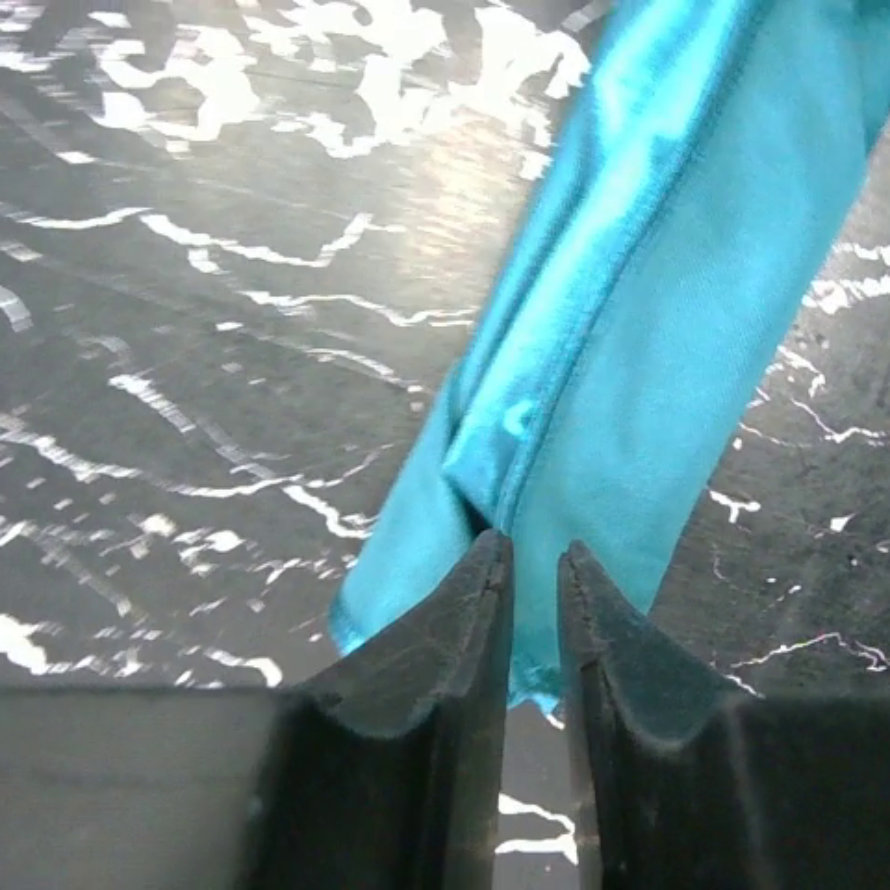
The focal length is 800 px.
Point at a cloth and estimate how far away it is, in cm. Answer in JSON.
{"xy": [729, 112], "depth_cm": 20.2}
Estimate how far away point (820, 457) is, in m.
0.25
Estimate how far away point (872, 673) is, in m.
0.27
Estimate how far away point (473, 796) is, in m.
0.09
